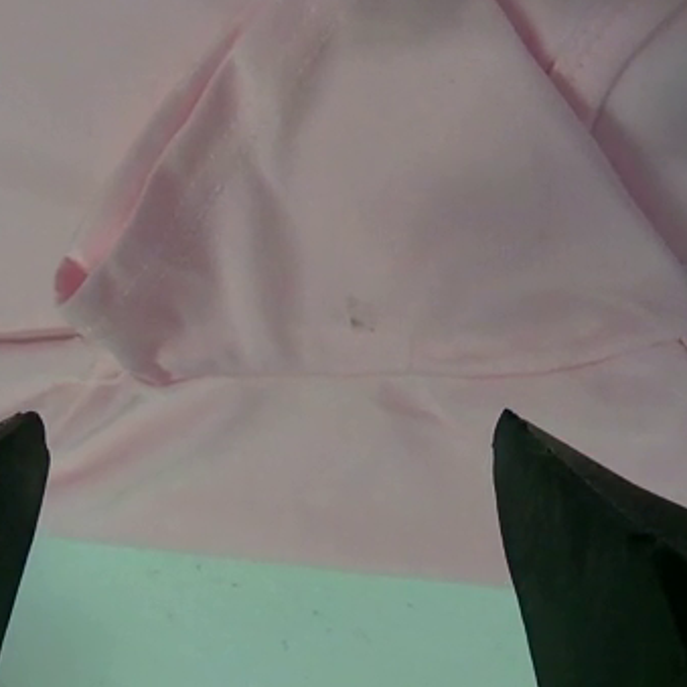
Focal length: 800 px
[request] Would going 7 cm forward take the gripper's fingertips beyond the pink cloth at (x=392, y=134)?
a) Yes b) No
[reply] b)
[request] If a person nudged the pink cloth at (x=392, y=134) into line with the gripper, toward which side of the image would they nudge it?
a) right b) left
[reply] b)
